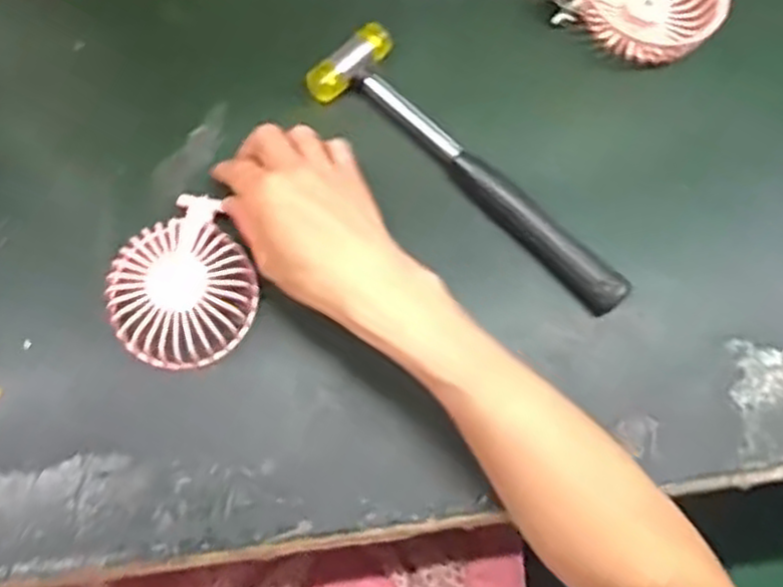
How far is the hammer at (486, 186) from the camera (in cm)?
48.8
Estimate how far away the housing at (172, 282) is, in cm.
44.9
